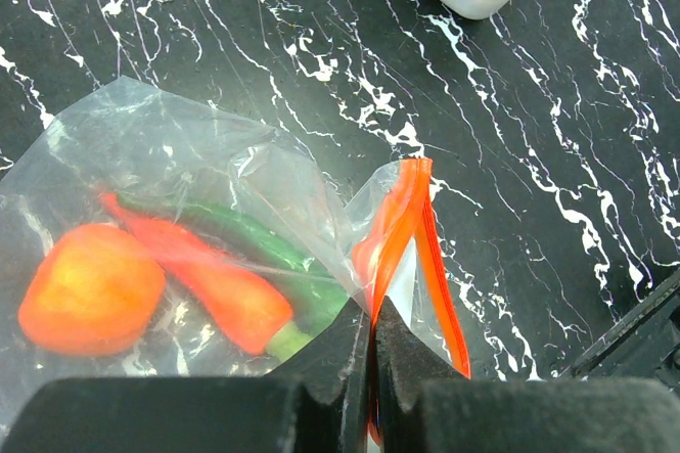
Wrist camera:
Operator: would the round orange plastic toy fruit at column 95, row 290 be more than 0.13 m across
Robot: nope
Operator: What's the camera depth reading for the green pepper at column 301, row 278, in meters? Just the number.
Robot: 0.290
